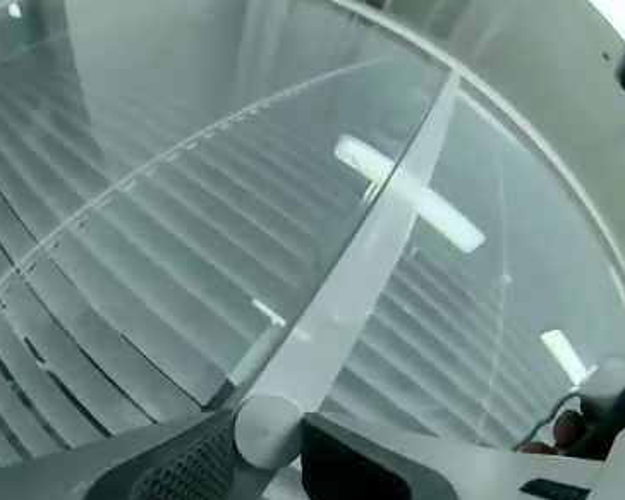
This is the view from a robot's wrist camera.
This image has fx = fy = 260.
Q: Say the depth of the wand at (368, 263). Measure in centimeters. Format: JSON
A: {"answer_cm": 15.0}
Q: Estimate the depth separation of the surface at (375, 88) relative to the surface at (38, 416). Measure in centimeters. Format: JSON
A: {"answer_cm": 37.9}
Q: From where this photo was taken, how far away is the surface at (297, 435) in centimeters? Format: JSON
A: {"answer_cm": 8.6}
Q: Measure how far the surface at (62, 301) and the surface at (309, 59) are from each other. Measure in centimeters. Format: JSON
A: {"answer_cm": 54.1}
